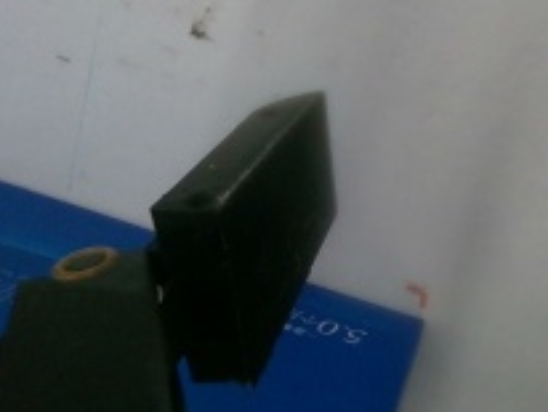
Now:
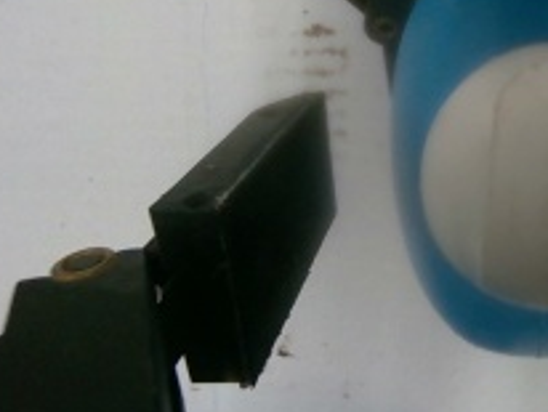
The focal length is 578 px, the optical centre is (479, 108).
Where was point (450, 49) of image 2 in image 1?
moved
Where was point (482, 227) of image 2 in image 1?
moved
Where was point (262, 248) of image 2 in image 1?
on the gripper
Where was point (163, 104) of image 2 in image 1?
out of view
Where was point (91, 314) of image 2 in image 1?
on the gripper
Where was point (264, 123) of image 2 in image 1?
on the gripper
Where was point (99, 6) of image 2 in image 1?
out of view
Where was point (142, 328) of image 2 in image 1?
on the gripper
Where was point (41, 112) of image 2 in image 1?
out of view
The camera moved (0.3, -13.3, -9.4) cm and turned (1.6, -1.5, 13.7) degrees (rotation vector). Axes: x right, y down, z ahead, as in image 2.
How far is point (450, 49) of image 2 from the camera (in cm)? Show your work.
In image 1: it moved, so can't triangulate
Depth by eye ≈ 8.8 cm
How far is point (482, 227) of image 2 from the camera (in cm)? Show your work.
In image 1: it moved, so can't triangulate
Depth by eye ≈ 6.3 cm
